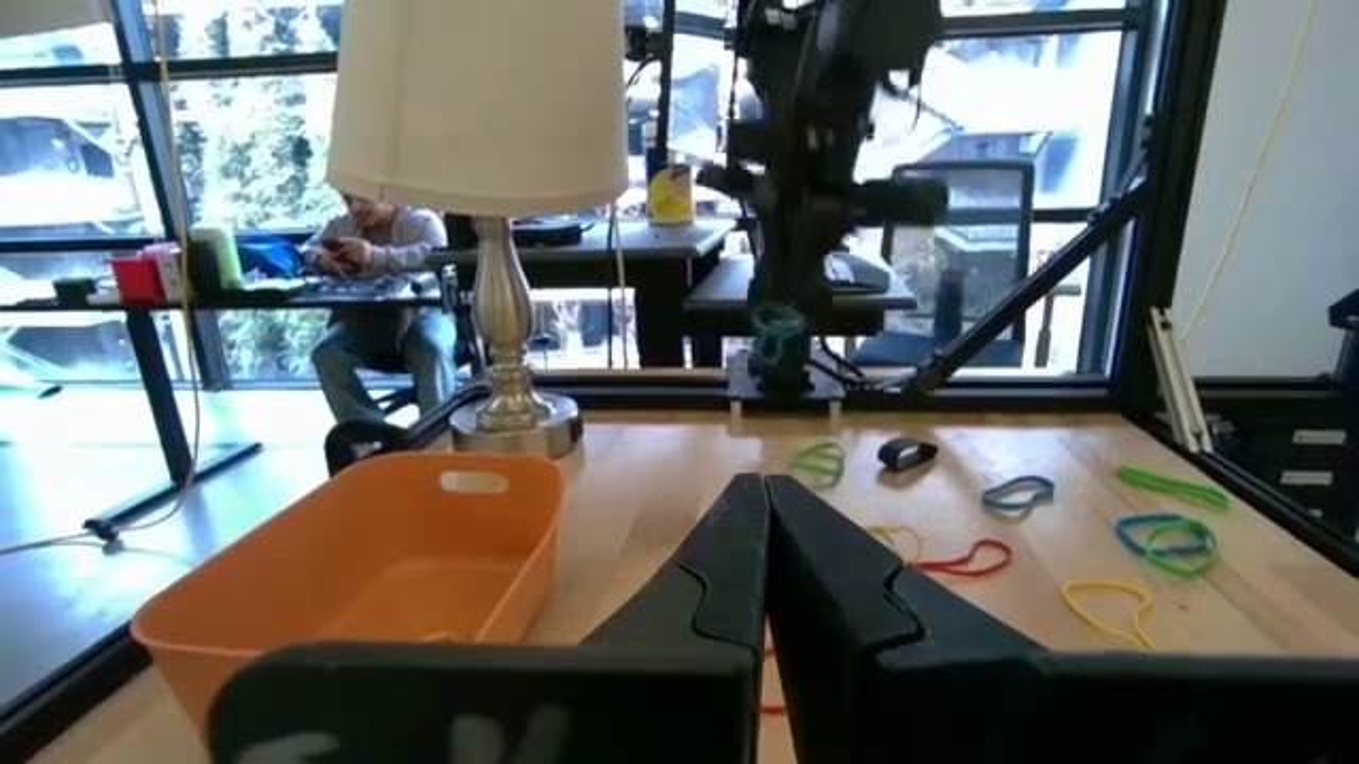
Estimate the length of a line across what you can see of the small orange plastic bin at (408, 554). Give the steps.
Actual size ≈ 21.9 cm
Edge pixels: (136, 637), (557, 517)
Size in pixels = √((557 - 136)² + (637 - 517)²) = 438 px
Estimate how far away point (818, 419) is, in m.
0.739
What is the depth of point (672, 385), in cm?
82.6
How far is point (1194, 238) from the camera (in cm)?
67.1
